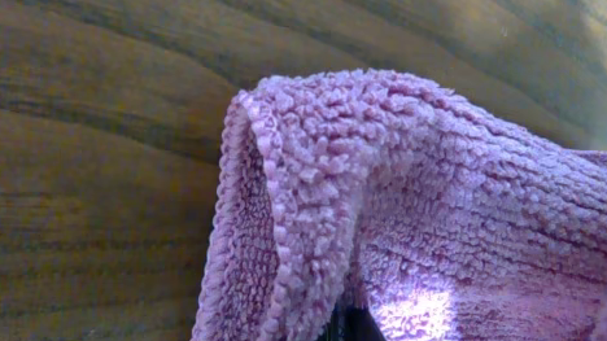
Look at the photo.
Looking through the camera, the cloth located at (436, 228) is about 0.090 m away.
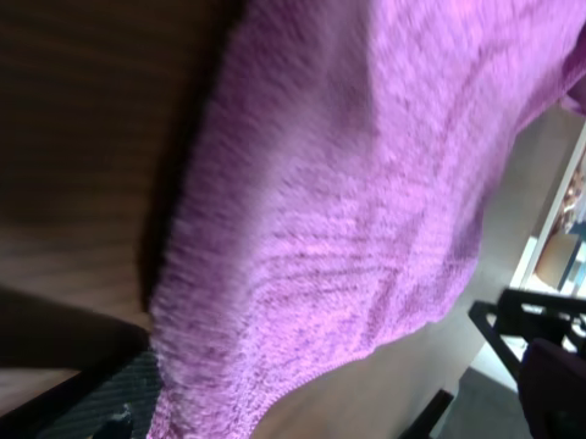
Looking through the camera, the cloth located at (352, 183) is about 0.142 m away.
